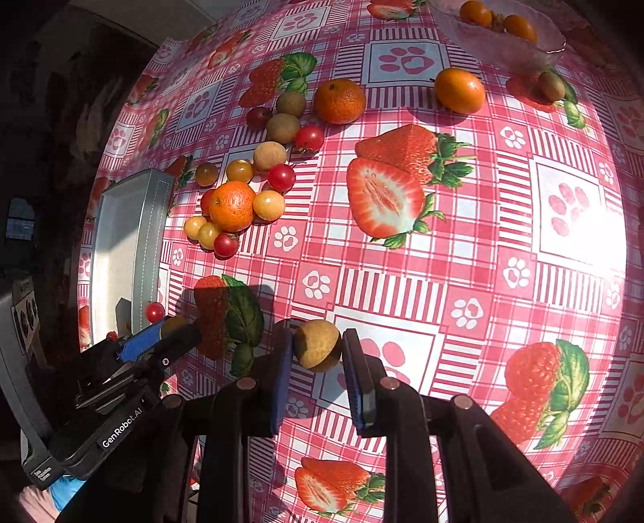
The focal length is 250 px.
- How much distance separates the camera from the surface at [123, 303] in millimetres?
- 286 mm
- Distance from the tan longan-like fruit at pixel [317, 344] to the surface at [278, 373] in millimetres?
- 34 mm
- How far does the camera sit from the tan longan-like fruit at pixel [317, 344] in millimetres?
- 112 mm
